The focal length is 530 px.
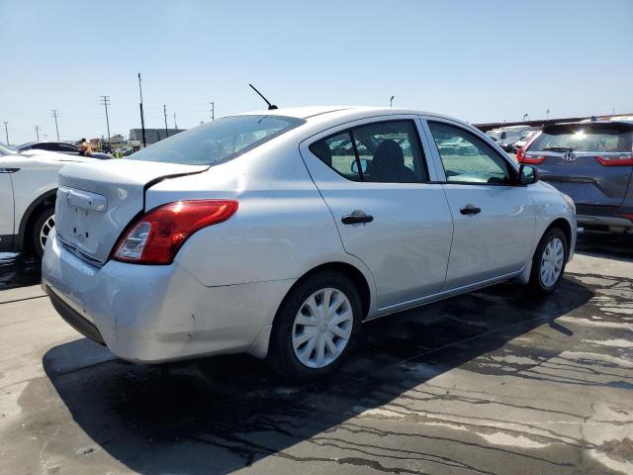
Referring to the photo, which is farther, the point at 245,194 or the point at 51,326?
the point at 51,326

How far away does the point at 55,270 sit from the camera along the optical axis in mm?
2953

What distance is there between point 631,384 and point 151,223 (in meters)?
2.92

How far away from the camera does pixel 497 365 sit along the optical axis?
3432 mm

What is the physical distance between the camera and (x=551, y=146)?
703cm

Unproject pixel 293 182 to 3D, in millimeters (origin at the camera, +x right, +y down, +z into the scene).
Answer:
(-127, -299, 2885)

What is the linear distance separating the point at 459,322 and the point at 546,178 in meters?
3.59

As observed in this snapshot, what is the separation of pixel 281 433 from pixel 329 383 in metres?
0.59

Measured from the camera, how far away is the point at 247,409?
283 centimetres

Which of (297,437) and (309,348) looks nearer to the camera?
(297,437)

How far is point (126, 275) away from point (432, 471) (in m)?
1.63

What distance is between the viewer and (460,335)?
3926mm

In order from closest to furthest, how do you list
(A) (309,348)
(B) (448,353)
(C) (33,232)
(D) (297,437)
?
(D) (297,437), (A) (309,348), (B) (448,353), (C) (33,232)

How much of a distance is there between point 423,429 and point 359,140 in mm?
1717

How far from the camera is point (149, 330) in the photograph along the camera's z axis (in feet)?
7.97

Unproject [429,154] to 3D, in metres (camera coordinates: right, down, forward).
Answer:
(0.78, -0.57, 3.65)

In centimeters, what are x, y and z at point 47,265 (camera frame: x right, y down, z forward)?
(-156, 16, 307)

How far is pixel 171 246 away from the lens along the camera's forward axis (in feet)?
7.96

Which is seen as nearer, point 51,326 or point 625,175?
point 51,326

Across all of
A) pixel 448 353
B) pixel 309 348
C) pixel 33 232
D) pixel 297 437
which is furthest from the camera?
pixel 33 232

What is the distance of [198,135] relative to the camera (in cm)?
350

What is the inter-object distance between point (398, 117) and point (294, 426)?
6.85 feet

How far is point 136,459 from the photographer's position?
2375 mm
